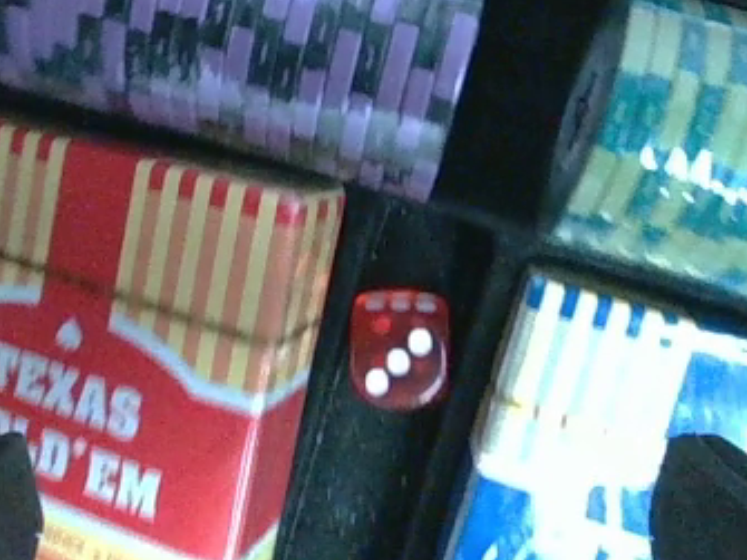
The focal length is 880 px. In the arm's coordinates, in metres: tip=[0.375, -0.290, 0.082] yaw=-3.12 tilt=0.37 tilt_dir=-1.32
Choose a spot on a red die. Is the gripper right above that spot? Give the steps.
Red die: at (400, 324)
Going straight down, the gripper lands at: (371, 364)
Gap right in the picture ≈ 0.005 m
Gap up in the picture ≈ 0.007 m
Picture right, in the arm's axes = (cos(yaw), sin(yaw)) = (cos(-3.12), sin(-3.12)) = (-1.000, -0.022)
Picture up, in the arm's axes = (-sin(yaw), cos(yaw)) = (0.022, -1.000)
Move = gap right × picture right + gap up × picture up = 0.005 × (-1.000, -0.022) + 0.007 × (0.022, -1.000) = (-0.005, -0.007) m
Target = tip + move = (0.375, -0.290) + (-0.005, -0.007) = (0.370, -0.297) m
Distance to move = √((-0.005)² + (-0.007)²) = 0.009 m
Lined up (within 0.02 m)? 0.009 < 0.02, so yes
